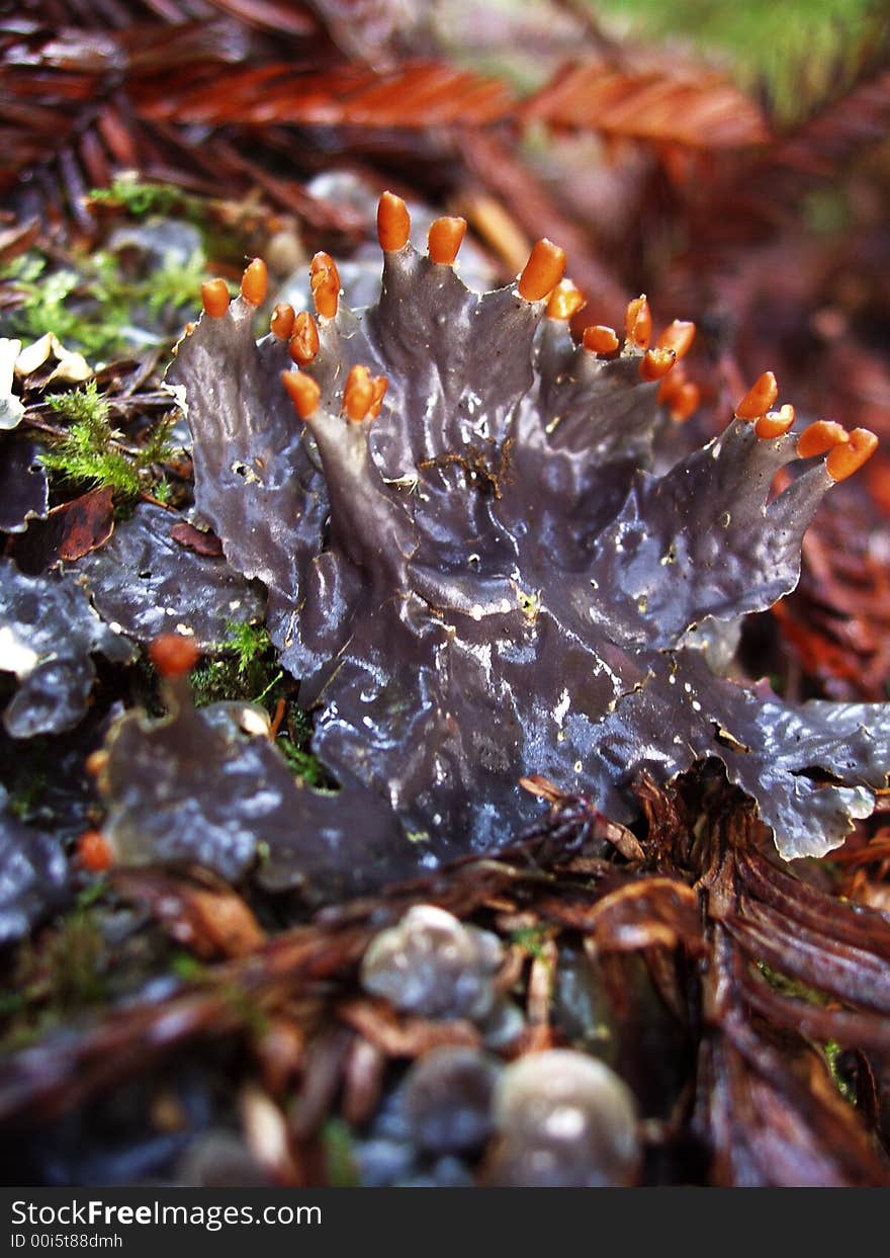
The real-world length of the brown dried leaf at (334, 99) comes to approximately 5.5 cm.
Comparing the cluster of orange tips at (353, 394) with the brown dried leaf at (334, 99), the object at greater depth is the brown dried leaf.
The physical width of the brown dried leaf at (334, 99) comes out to 0.8 cm.
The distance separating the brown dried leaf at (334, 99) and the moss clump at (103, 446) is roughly 7.8 cm.
